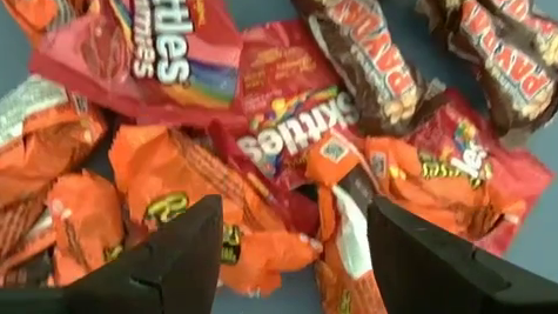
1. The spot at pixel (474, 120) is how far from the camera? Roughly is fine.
roughly 7in
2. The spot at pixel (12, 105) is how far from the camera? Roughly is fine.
roughly 5in
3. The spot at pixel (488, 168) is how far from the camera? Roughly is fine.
roughly 7in
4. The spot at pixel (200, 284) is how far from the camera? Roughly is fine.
roughly 3in
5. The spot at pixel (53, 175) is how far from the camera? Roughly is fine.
roughly 5in
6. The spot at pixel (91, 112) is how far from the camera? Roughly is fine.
roughly 5in
